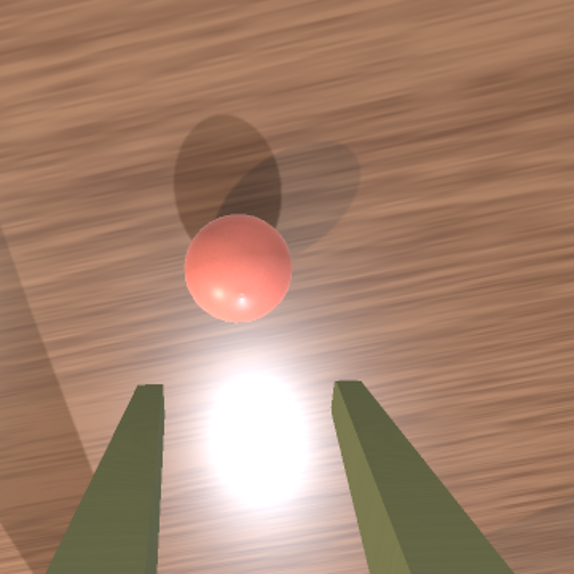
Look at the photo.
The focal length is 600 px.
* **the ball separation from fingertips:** 0.08 metres
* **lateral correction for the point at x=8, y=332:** 0.09 metres to the left
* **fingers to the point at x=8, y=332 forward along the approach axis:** 0.11 metres
